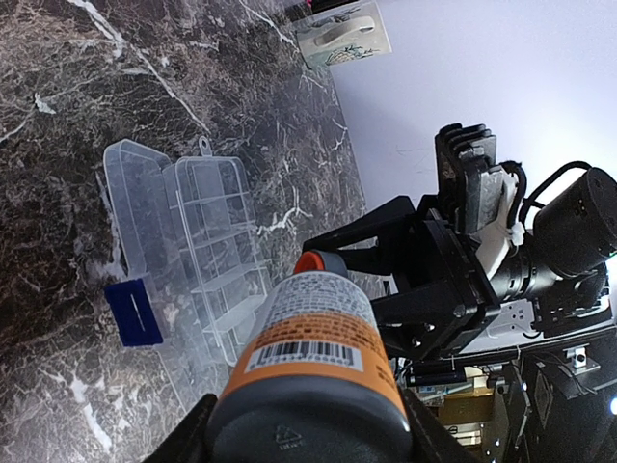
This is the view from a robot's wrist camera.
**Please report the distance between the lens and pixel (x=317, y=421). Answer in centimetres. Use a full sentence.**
Relative to the camera, pixel (x=317, y=421) sits at a depth of 6.2 centimetres.

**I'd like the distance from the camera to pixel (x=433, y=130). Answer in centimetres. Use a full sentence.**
The depth of pixel (x=433, y=130) is 70.0 centimetres.

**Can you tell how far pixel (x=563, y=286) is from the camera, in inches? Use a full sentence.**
The depth of pixel (x=563, y=286) is 8.3 inches.

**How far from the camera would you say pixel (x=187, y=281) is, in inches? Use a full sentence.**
Pixel (x=187, y=281) sits 7.3 inches from the camera.

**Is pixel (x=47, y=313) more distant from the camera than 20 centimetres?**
no

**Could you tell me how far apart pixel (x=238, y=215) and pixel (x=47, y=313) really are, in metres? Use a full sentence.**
Pixel (x=238, y=215) and pixel (x=47, y=313) sit about 0.160 metres from each other.

